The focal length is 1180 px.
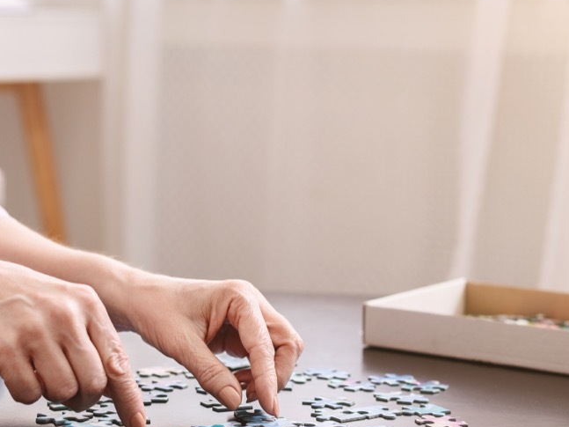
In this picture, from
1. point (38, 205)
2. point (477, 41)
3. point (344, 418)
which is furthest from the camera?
point (38, 205)

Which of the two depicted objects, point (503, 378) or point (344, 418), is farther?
point (503, 378)

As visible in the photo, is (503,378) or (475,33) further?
(475,33)

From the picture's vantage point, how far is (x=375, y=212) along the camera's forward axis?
303 cm

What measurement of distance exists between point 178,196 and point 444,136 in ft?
2.42

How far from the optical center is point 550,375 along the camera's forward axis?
119 centimetres

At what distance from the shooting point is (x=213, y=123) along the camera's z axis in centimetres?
313

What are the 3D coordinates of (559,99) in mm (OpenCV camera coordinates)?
(647, -268, 2799)

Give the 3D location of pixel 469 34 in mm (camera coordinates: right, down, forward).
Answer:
(450, -436, 2885)

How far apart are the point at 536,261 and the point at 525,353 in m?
1.68

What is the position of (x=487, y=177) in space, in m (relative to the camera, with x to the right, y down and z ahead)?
(0.49, -0.09, 2.88)

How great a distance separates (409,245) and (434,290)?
5.27 ft

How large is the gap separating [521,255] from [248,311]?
6.33ft

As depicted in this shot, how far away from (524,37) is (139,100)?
1.02 metres

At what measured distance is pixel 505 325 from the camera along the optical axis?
121 cm

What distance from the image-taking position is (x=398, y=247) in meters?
3.02

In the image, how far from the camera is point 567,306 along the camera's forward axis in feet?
4.64

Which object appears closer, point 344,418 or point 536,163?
point 344,418

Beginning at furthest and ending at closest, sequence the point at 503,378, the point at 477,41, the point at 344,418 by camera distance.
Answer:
the point at 477,41 → the point at 503,378 → the point at 344,418

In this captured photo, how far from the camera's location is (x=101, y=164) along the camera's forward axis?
3261mm

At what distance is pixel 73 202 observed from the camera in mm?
3355

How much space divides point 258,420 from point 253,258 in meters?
2.19

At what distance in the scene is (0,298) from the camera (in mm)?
921
